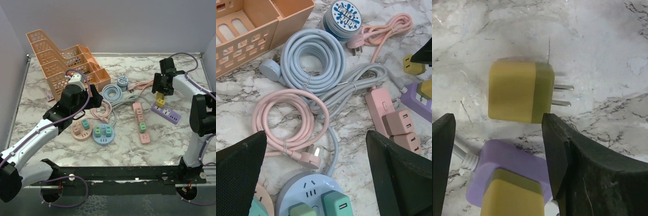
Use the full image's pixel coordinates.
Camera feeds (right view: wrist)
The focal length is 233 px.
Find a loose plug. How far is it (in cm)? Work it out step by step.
Pixel: (521, 91)
Opposite edges: (527, 122), (532, 61)
Size in the image = sqrt((532 - 527)**2 + (122 - 61)**2) = 61 px
Real size ~ 4.3 cm
Depth = focal length * real size / size in the image = 233 * 4.3 / 61 = 16.4 cm
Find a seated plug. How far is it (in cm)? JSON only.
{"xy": [512, 201], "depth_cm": 15.3}
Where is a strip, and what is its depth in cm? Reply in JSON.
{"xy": [508, 164], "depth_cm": 18.2}
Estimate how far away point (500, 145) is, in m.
0.199
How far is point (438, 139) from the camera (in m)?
0.111
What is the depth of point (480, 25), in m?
0.169
